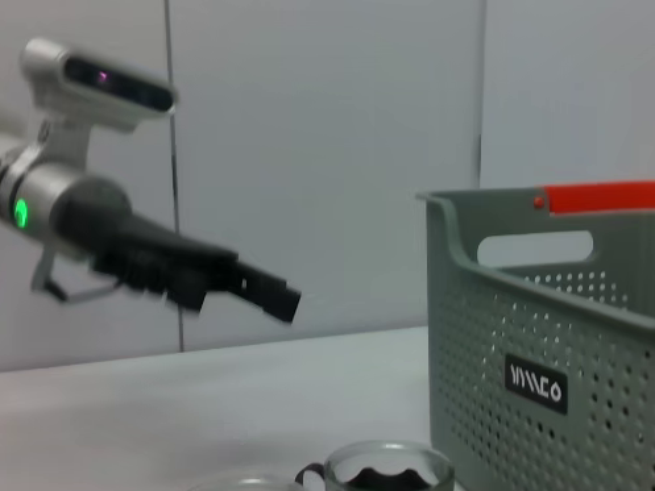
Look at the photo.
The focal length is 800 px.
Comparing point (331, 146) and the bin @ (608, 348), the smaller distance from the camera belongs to the bin @ (608, 348).
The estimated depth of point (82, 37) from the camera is 83.6 cm.
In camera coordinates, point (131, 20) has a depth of 84.6 cm.
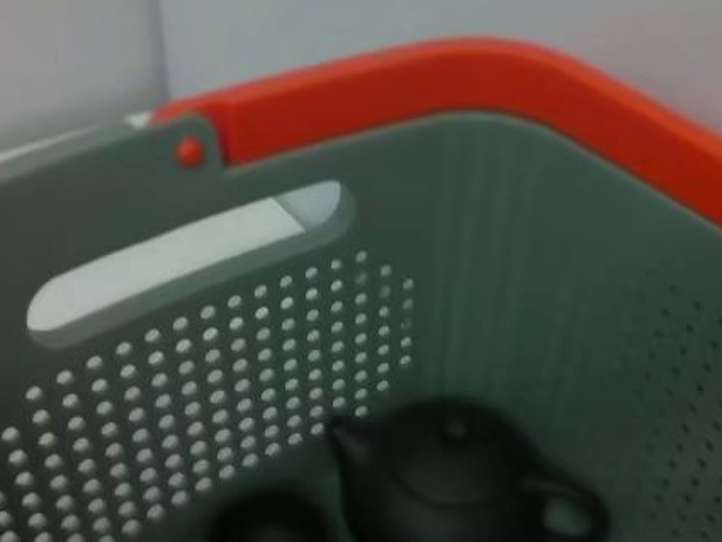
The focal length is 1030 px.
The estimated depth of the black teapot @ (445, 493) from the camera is 39.3 cm.
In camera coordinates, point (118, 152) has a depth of 30.6 cm.
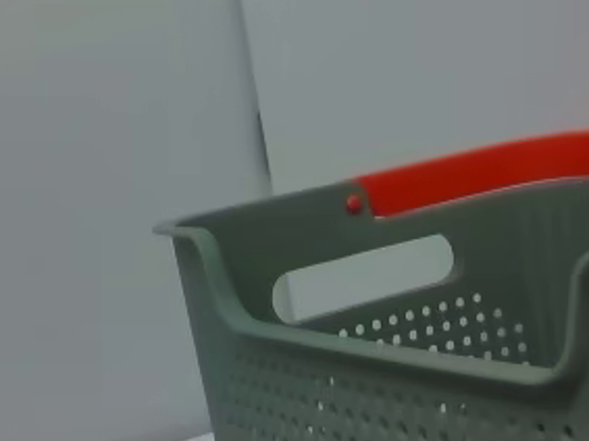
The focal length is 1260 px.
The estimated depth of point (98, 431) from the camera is 92.3 cm.
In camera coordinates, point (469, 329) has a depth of 67.0 cm.
